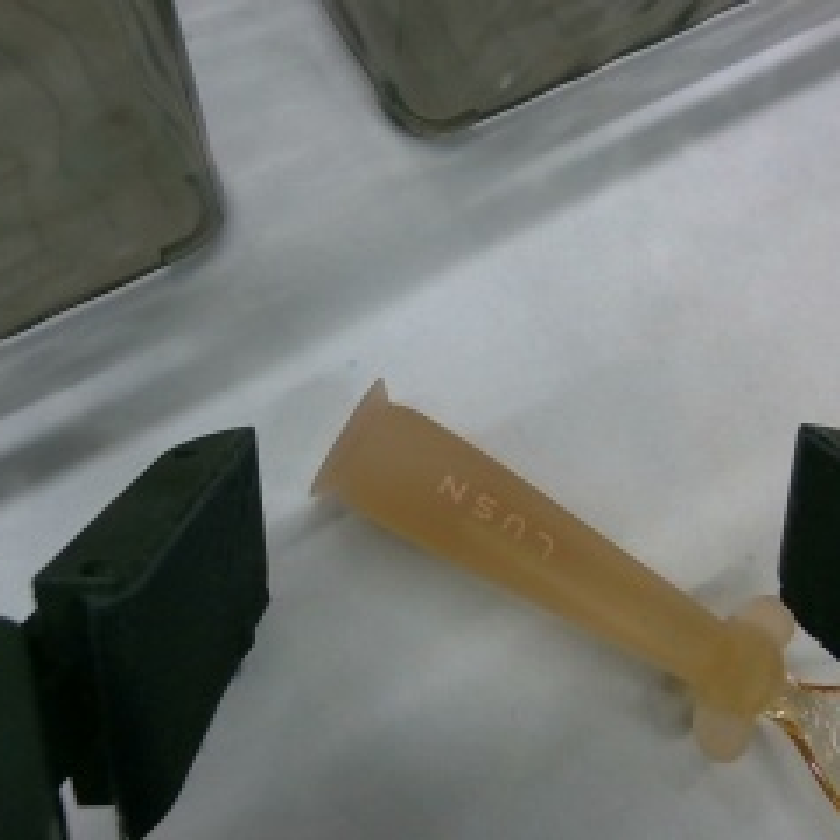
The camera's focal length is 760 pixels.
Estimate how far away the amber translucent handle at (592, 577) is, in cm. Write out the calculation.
Actual size ≈ 7.8 cm
Edges: (351, 417), (771, 696)
Apparent size = sqrt((771 - 351)^2 + (696 - 417)^2) = 504 px
Depth = focal length * actual size / apparent size = 760 * 7.8 / 504 = 11.8 cm
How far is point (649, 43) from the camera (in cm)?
15.5
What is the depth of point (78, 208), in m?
0.103
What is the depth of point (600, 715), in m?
0.122
